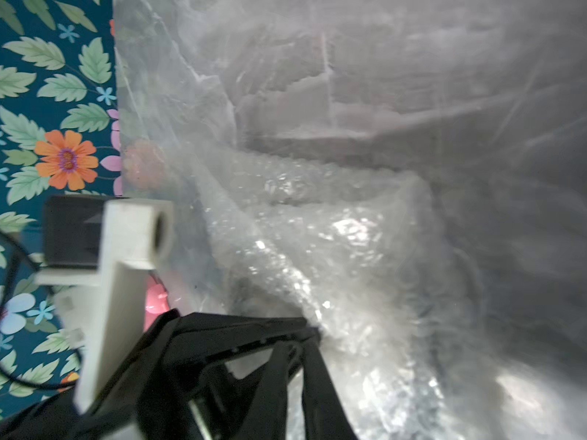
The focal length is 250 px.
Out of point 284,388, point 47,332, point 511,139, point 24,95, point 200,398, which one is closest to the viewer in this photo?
point 284,388

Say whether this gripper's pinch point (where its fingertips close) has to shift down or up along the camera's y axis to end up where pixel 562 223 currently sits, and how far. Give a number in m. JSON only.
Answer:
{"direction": "up", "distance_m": 0.049}

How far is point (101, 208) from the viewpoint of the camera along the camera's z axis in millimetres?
105

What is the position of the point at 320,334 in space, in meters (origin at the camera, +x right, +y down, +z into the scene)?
(0.016, 0.065, 0.152)

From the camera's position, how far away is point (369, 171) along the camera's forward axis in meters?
0.126

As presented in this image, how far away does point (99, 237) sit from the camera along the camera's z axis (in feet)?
0.341

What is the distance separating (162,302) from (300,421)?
247 millimetres

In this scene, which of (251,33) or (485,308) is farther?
(251,33)

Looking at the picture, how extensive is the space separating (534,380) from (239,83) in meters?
0.222

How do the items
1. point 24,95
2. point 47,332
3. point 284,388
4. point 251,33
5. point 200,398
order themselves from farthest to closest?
point 47,332, point 24,95, point 251,33, point 200,398, point 284,388

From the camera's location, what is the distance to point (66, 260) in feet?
0.334

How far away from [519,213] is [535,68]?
0.151ft

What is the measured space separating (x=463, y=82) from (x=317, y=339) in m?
0.139

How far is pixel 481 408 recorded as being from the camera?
0.343 feet

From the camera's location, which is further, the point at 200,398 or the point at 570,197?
the point at 200,398

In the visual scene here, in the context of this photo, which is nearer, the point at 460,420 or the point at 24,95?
the point at 460,420

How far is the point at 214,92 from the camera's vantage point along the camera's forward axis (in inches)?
8.40

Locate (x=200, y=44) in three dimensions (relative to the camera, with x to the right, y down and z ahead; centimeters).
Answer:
(-8.9, -15.5, 22.7)

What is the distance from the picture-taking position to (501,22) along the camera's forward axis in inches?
3.58

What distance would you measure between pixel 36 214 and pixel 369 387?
0.609 meters

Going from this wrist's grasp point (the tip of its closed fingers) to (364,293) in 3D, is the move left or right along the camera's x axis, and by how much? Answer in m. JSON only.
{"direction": "right", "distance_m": 0.042}

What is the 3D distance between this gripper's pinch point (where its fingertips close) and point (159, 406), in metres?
0.062

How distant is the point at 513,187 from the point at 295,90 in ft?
0.387

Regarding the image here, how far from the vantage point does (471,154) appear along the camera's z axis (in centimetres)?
9.9

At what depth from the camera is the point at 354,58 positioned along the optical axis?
0.127 metres

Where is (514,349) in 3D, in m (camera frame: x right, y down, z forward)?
(0.082, 0.045, 0.096)

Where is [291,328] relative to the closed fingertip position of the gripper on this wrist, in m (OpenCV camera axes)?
(0.003, 0.010, 0.050)
